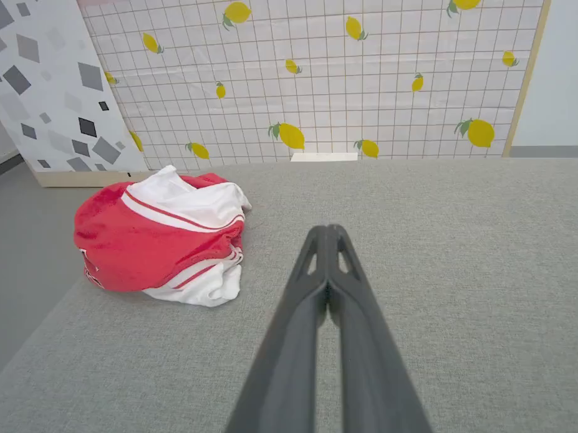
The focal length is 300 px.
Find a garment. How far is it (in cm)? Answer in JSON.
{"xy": [159, 226], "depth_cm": 30.0}
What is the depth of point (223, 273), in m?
0.29
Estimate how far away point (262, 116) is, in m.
0.96
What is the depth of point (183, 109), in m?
0.98
